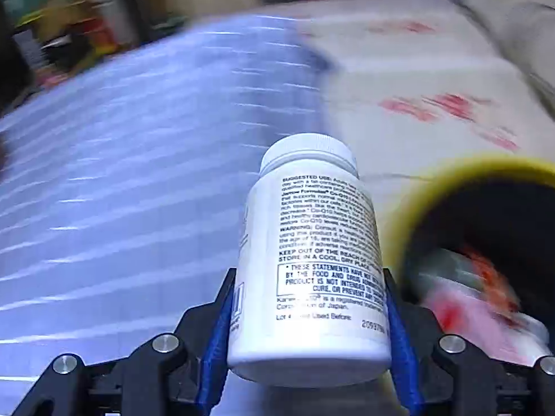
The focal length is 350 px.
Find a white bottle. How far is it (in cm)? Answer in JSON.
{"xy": [309, 305], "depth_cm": 8.2}
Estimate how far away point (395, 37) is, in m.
1.477
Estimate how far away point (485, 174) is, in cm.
25.2
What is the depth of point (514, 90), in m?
1.086
